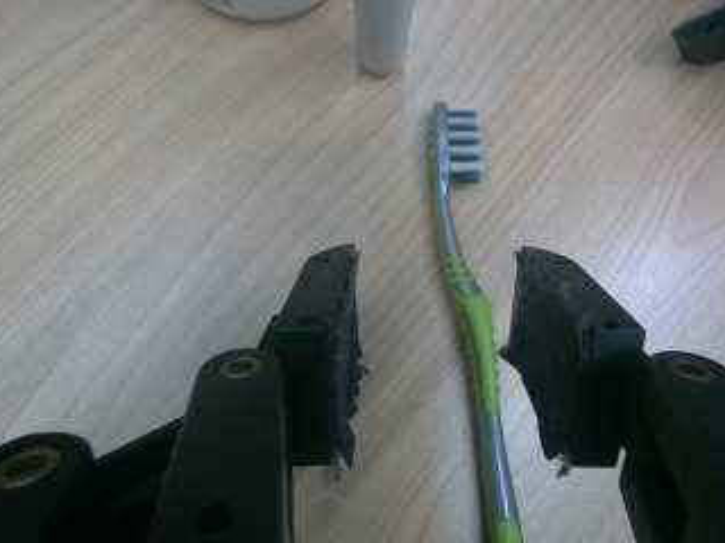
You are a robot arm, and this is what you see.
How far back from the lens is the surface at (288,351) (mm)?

About 76 millimetres.

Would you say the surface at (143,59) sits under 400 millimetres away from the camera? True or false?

True.

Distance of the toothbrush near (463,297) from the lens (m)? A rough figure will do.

About 0.16 metres.

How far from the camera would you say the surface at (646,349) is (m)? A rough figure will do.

About 0.16 metres.

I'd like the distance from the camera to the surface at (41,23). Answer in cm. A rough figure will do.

About 19 centimetres.

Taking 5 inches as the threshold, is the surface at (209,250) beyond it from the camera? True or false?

True.

